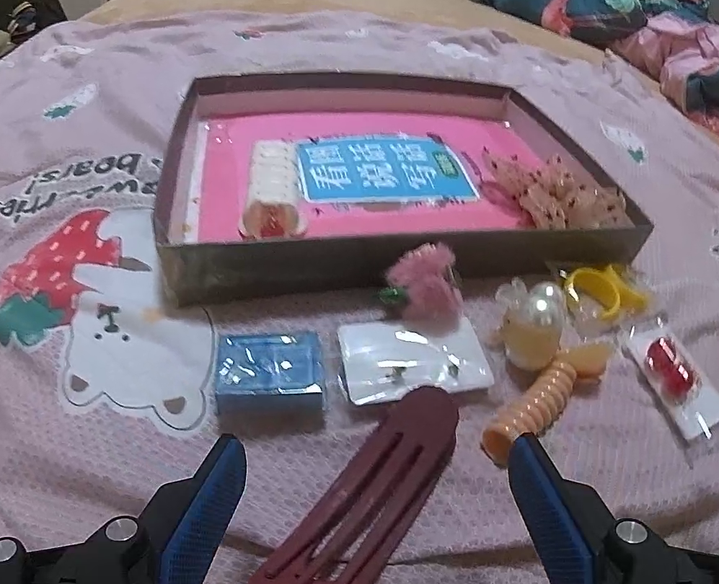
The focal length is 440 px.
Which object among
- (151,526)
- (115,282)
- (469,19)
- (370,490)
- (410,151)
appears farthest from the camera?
(469,19)

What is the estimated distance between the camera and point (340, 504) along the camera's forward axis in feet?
0.470

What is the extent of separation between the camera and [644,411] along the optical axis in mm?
188

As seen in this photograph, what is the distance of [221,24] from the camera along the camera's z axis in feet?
1.815

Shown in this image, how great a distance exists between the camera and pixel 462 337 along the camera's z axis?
199mm

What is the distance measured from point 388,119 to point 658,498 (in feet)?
1.147

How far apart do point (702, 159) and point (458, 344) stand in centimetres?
52.4

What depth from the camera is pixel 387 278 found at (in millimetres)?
204

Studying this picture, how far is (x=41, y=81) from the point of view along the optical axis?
0.405 meters

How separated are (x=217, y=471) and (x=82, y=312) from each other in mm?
153

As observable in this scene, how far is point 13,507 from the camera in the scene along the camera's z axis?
12.1 centimetres

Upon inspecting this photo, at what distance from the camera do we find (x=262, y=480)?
0.497ft

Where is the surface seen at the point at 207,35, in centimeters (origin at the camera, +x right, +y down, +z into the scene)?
(-19.9, -33.9, 48.8)

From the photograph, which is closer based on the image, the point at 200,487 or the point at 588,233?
the point at 200,487

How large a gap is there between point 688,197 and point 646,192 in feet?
0.235

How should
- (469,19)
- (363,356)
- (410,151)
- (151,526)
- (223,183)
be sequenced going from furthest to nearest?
(469,19) → (410,151) → (223,183) → (363,356) → (151,526)

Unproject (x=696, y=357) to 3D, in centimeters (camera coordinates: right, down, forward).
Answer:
(20.7, 3.5, 21.4)

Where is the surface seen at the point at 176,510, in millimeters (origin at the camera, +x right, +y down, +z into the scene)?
(-35, 41, 72)

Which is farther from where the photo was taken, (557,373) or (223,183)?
(223,183)

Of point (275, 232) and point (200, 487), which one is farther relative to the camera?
point (275, 232)

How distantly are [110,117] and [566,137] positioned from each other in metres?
0.397

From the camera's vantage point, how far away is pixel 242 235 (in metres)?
0.245

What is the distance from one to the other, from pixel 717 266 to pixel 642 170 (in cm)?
13.8
